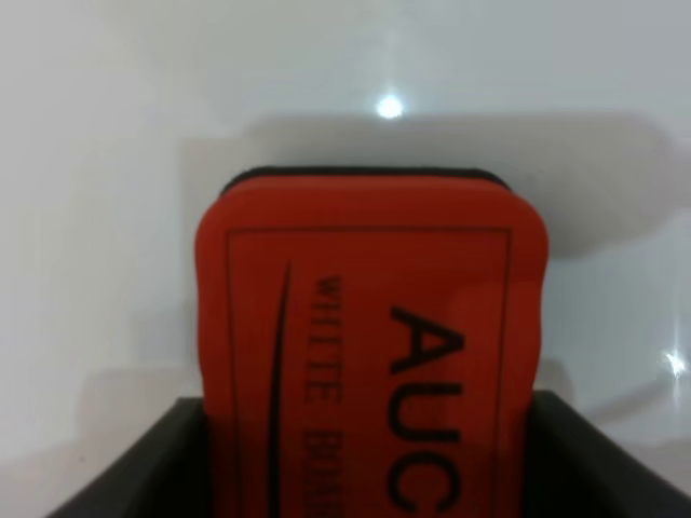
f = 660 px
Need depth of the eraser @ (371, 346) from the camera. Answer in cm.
About 10.8 cm.
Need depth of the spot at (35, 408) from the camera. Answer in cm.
About 15.5 cm.
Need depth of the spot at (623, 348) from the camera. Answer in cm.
About 15.1 cm.
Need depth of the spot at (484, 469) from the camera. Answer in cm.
About 11.3 cm.
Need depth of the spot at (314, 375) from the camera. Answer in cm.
About 10.9 cm.
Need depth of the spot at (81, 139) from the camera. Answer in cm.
About 14.3 cm.
